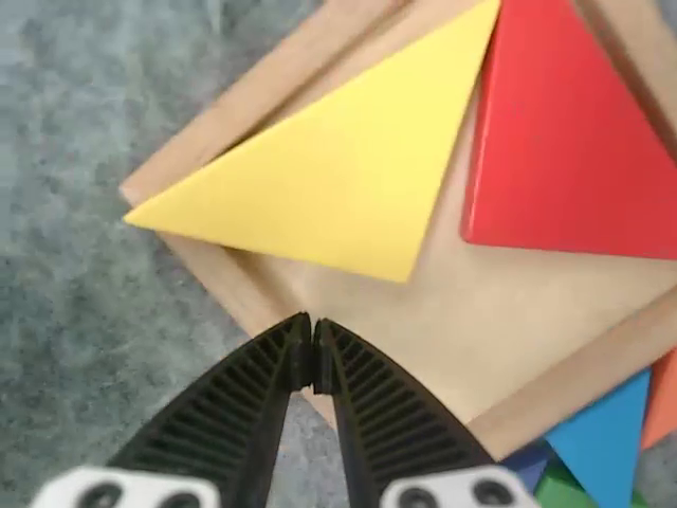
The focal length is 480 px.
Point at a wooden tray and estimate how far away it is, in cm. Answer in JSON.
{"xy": [217, 270], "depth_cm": 12.5}
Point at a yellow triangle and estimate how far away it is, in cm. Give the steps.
Location: (329, 180)
Edge pixels: (309, 106), (409, 275)
Size in pixels = √((409 − 309)² + (275 − 106)²) = 196 px
Real size ≈ 5.1 cm
Distance from the camera = focal length × real size / size in pixels = 480 × 5.1 / 196 = 12.5 cm
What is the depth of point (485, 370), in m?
0.14
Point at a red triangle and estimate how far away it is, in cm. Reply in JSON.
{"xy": [561, 148], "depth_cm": 12.0}
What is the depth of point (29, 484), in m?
0.15
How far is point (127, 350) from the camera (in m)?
0.14
